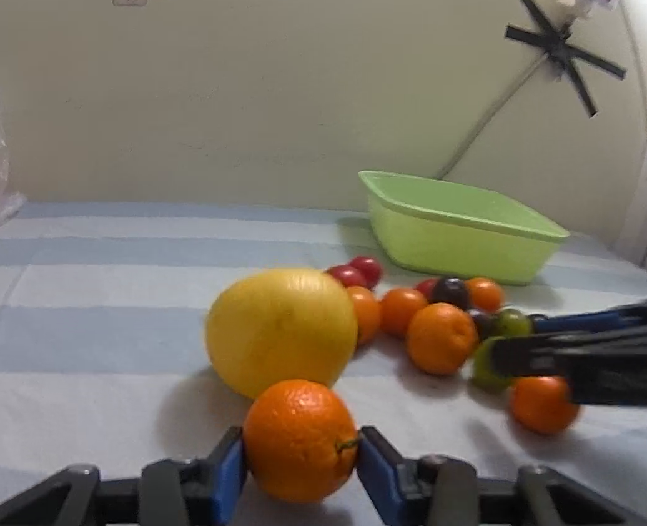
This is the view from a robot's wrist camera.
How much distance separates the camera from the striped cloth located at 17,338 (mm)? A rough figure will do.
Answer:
roughly 219 mm
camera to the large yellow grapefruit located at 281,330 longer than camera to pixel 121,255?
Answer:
no
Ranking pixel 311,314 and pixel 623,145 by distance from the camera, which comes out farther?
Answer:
pixel 623,145
